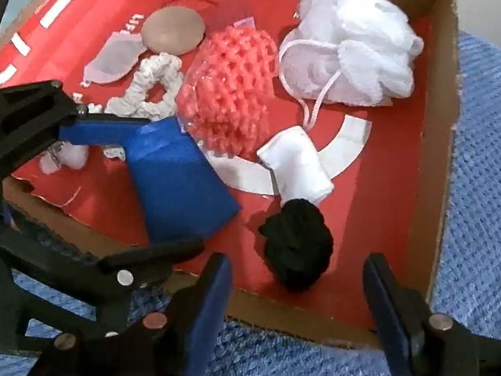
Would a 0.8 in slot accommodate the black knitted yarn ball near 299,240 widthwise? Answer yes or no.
no
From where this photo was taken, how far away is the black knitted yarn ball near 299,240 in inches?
6.1
